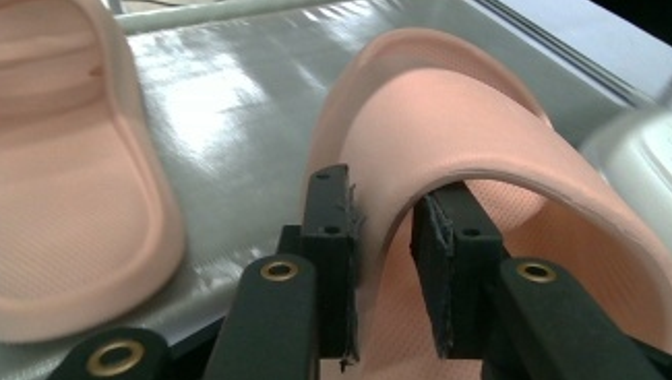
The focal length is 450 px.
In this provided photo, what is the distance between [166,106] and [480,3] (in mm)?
323

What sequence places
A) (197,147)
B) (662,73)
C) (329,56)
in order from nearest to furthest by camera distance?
(197,147) < (329,56) < (662,73)

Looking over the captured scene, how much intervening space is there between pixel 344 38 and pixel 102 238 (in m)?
0.259

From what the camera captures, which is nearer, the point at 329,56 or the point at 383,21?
the point at 329,56

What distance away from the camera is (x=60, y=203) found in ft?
0.634

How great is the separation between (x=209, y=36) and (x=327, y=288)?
322 mm

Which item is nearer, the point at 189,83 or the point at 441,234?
the point at 441,234

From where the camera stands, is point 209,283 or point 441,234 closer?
point 441,234

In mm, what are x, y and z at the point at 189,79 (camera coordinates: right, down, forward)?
(-101, -76, 316)

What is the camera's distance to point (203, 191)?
24.7 cm

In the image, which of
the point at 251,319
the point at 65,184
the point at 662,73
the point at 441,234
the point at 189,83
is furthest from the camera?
the point at 662,73

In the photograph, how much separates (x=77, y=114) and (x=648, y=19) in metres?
0.851

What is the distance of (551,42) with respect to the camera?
40.5cm

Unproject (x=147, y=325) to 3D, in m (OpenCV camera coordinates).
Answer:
(-0.078, 0.057, 0.187)

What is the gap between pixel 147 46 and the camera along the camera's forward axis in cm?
33.9

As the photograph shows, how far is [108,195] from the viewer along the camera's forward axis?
200mm

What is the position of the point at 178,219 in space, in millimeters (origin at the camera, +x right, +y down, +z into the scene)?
(-73, 14, 210)

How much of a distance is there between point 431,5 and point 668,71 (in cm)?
22.1

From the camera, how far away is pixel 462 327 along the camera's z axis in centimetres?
8.0

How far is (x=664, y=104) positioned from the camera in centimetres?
35.4

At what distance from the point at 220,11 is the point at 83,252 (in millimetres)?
267

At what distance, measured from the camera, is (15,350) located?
0.176m

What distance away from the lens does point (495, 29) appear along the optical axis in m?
0.410
